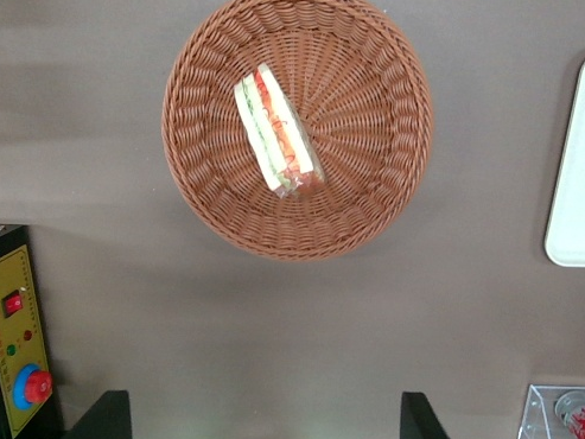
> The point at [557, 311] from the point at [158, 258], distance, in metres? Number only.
0.542
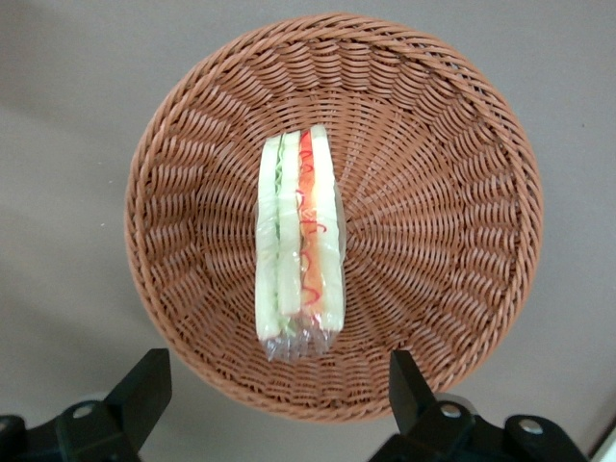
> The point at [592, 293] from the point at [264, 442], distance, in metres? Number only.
0.329
